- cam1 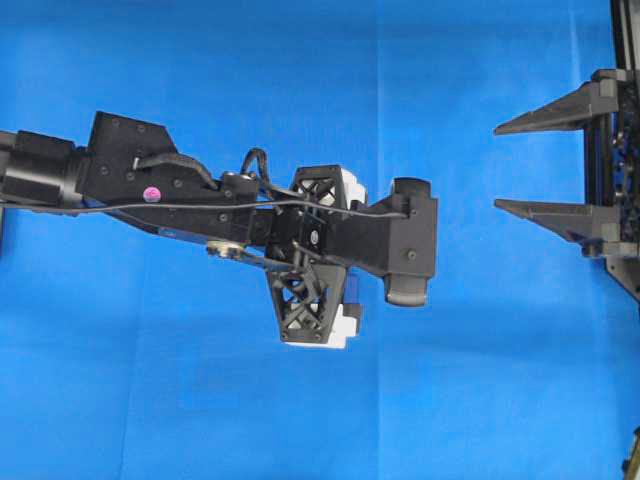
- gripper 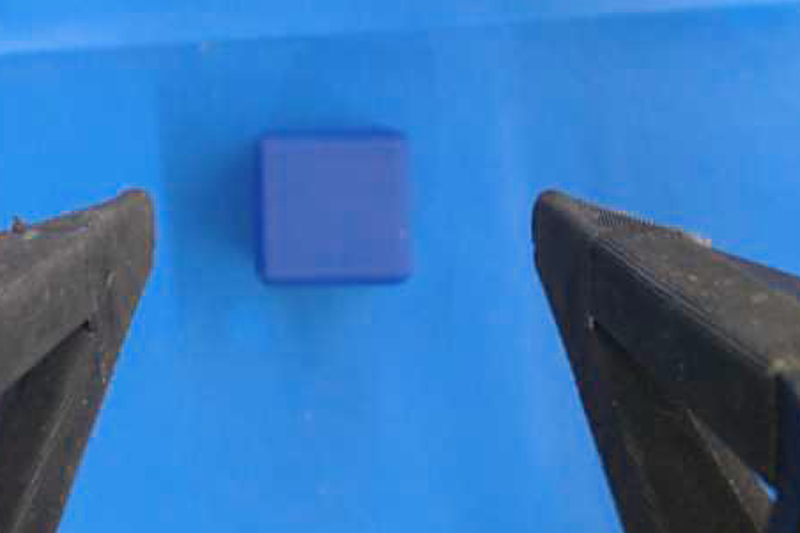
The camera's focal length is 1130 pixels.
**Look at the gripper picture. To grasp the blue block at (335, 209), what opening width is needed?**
39 millimetres

